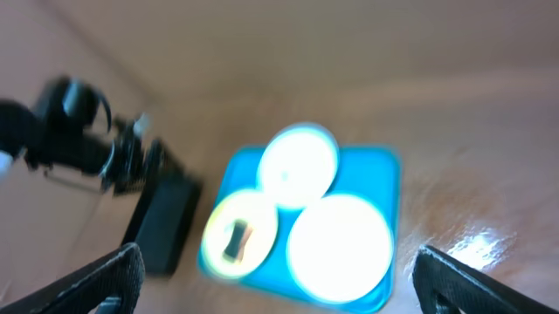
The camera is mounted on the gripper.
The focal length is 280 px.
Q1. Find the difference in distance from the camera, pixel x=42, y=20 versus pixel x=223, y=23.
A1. 11.0 cm

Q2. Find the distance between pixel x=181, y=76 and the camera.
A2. 87.8 cm

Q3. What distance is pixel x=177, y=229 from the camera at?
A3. 69.7 cm

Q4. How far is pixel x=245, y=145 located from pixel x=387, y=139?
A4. 34.3 cm

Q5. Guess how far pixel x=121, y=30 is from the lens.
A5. 76.6 cm

